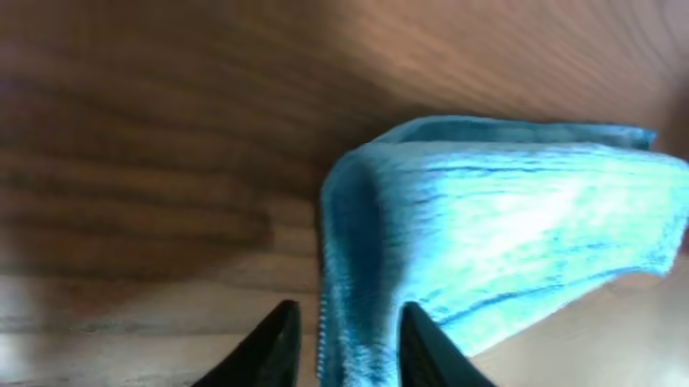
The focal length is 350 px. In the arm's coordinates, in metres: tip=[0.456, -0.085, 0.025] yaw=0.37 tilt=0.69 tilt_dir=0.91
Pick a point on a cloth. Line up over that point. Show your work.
Cloth: at (491, 214)
Going straight down, the gripper lands at: (289, 281)
Offset right in the picture ≈ 0.093 m
Offset up in the picture ≈ 0.018 m
Picture right, in the arm's axes = (cos(yaw), sin(yaw)) = (cos(0.37), sin(0.37)) = (0.932, 0.362)
Picture up, in the arm's axes = (-sin(yaw), cos(yaw)) = (-0.362, 0.932)
Move = offset right × picture right + offset up × picture up = 0.093 × (0.932, 0.362) + 0.018 × (-0.362, 0.932) = (0.080, 0.050) m
Target = tip + move = (0.456, -0.085) + (0.080, 0.050) = (0.536, -0.035) m
Length of the move = √(0.080² + 0.050²) = 0.094 m
Already lined up (within 0.02 m)? 0.094 ≥ 0.02, so no
